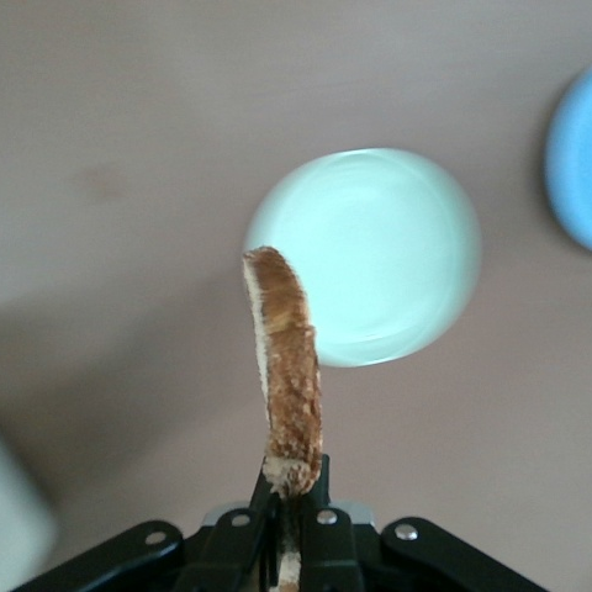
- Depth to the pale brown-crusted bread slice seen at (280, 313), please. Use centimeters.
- 12.8 cm
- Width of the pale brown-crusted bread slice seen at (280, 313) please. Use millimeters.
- 16 mm
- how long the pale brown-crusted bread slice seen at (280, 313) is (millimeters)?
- 71 mm
